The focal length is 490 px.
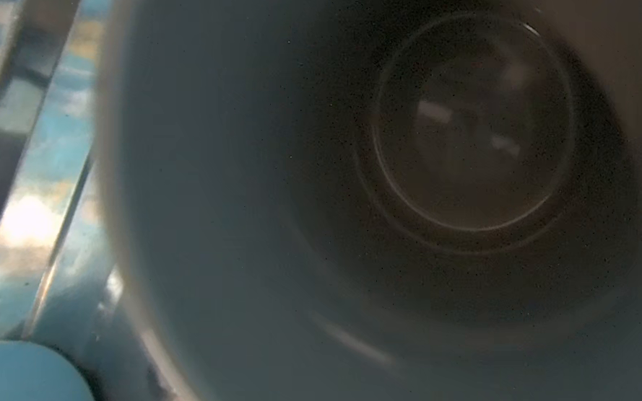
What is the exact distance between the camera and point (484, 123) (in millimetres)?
142

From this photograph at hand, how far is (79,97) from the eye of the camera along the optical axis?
0.19 metres

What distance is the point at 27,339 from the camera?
0.21 meters

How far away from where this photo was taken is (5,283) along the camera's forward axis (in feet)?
0.67

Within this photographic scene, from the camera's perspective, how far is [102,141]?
0.06 meters

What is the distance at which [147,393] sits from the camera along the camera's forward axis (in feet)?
0.64

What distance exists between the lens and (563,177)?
0.443ft
